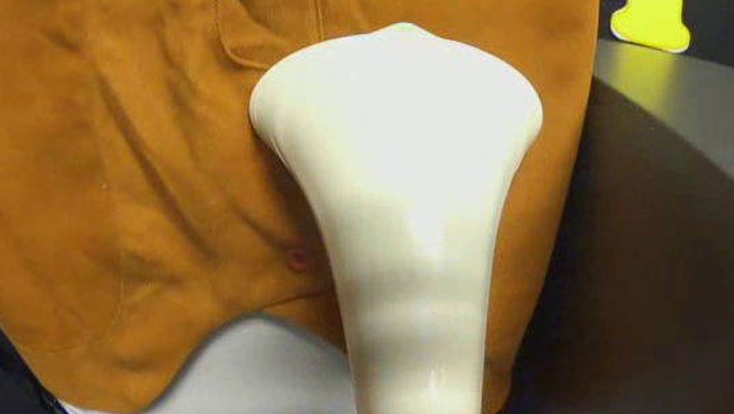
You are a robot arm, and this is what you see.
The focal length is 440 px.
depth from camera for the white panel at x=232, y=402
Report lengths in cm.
22.4cm
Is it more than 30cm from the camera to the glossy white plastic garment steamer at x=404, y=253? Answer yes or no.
no
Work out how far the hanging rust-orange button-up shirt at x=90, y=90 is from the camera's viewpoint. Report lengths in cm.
17.0cm
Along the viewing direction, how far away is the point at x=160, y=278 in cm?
19.7cm
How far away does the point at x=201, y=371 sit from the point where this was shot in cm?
21.8cm
